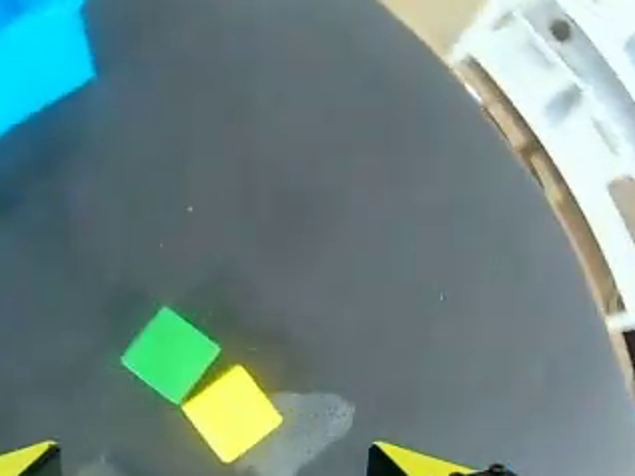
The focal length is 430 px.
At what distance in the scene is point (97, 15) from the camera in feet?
0.76

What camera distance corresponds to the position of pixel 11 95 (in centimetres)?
16.9

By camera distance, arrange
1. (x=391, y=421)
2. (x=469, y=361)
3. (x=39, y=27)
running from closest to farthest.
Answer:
(x=39, y=27) → (x=391, y=421) → (x=469, y=361)

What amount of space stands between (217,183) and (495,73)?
1.36 meters

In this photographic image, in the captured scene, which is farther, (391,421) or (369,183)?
(369,183)

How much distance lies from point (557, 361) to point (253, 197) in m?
0.22

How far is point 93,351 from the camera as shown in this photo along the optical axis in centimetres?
16.9

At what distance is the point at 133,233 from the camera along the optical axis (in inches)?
7.58

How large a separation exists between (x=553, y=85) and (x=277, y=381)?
4.408 feet

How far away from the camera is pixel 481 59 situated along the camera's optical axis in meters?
1.28

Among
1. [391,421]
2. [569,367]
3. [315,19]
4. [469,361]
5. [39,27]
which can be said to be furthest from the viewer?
[315,19]

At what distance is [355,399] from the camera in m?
0.20

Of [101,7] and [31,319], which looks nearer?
[31,319]

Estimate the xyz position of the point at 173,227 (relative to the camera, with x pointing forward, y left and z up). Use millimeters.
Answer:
(199, 70, 6)

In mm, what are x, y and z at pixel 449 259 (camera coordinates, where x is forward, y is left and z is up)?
(237, -77, -10)

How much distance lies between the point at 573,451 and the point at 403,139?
0.24 metres

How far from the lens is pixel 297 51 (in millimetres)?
257

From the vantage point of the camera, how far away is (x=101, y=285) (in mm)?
180

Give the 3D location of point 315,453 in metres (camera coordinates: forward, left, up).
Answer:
(0.183, -0.002, -0.101)

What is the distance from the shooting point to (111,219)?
192 mm

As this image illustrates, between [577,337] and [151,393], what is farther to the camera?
[577,337]

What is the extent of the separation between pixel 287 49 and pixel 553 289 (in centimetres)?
23.3
